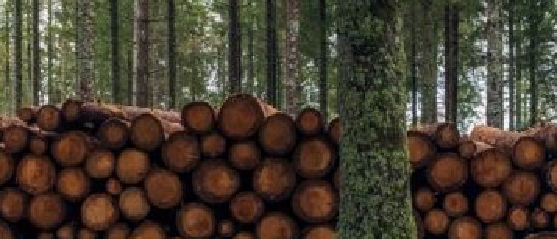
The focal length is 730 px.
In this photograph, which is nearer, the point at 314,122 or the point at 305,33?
the point at 314,122

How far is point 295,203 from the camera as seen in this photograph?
24.1 feet

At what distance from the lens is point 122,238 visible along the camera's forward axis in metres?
7.47

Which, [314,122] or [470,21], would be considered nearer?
[314,122]

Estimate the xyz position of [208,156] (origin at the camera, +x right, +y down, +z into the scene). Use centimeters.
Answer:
(-71, 38, 743)

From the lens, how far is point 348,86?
5.63 metres

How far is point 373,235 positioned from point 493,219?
245 cm

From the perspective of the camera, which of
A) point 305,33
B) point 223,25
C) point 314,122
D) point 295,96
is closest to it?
point 314,122

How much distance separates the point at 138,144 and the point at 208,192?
872 millimetres

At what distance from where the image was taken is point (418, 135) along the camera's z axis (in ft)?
24.5

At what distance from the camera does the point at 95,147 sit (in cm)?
750

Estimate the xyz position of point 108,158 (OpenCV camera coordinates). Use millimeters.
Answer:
(-1723, 397, 7436)

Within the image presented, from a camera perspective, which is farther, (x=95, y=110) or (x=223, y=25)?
(x=223, y=25)

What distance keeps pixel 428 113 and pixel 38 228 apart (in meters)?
17.1

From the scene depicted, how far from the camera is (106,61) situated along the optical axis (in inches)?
1281

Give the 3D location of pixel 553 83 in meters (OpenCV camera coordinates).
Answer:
(10.81, -1.41, 28.54)

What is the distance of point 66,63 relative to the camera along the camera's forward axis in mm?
36420

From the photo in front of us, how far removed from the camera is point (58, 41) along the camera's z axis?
36.3 metres

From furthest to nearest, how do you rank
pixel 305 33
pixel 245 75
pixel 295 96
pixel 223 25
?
pixel 245 75 → pixel 223 25 → pixel 305 33 → pixel 295 96

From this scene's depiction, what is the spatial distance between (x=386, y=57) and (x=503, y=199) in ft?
8.93

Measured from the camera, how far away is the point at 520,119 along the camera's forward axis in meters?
33.9

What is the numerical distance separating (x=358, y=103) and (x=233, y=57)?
13766 millimetres

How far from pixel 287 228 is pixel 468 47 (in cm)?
2154
